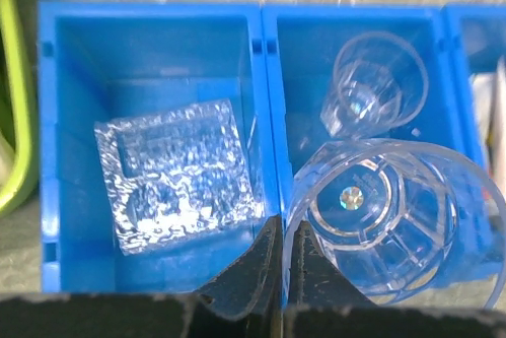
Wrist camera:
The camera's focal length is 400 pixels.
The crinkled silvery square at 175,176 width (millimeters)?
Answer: To grasp the crinkled silvery square at 175,176, the gripper must open about 101 mm.
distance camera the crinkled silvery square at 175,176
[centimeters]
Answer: The crinkled silvery square at 175,176 sits 29.5 cm from the camera.
